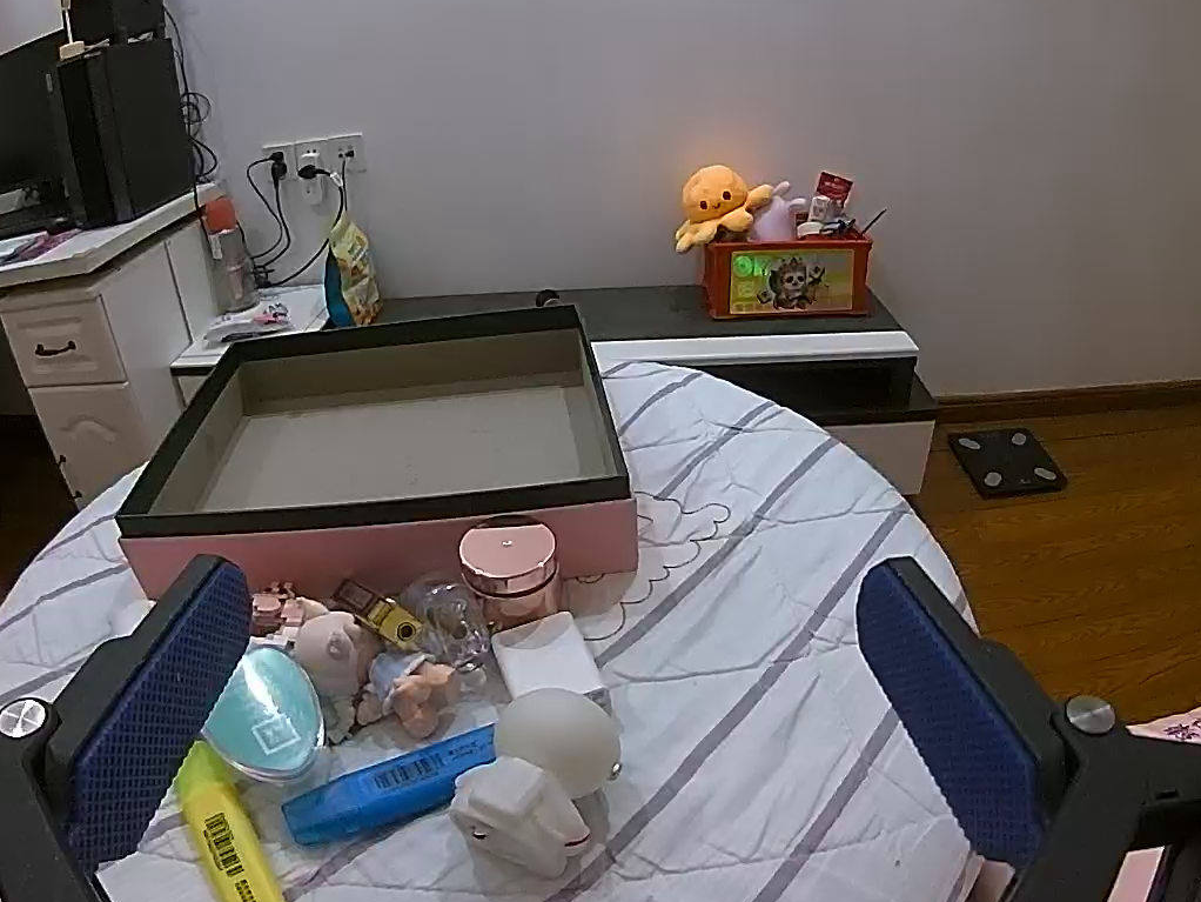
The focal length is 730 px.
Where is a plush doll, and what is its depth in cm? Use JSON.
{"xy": [717, 201], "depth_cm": 132.5}
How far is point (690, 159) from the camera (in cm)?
146.7
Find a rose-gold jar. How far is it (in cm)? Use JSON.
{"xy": [508, 558], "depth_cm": 31.3}
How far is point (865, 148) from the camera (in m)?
1.417
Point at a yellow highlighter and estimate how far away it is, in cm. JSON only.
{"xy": [221, 828], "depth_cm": 21.4}
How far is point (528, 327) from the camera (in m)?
0.548
